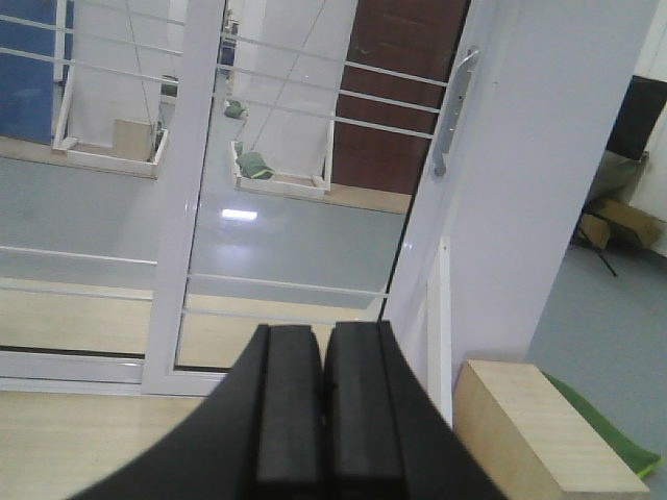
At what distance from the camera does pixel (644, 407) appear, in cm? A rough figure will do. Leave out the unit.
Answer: 192
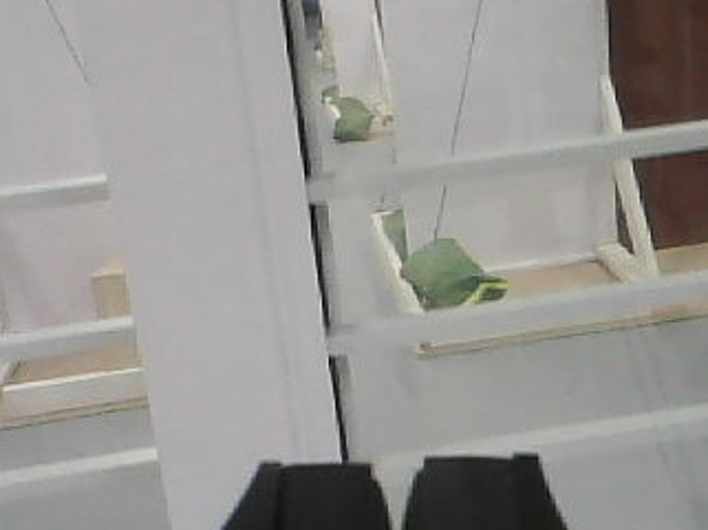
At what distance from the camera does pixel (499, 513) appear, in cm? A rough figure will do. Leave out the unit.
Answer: 10
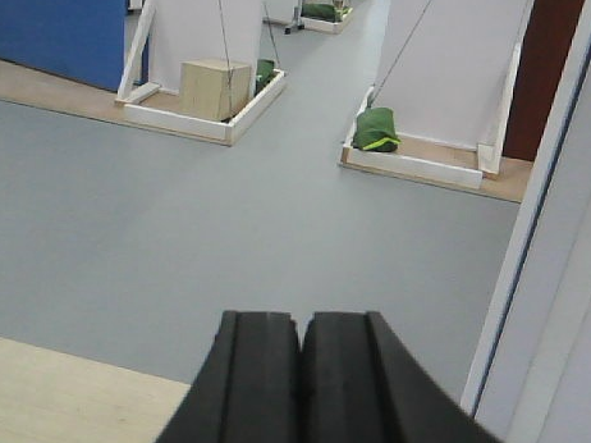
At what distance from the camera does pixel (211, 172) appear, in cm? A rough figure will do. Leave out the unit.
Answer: 258
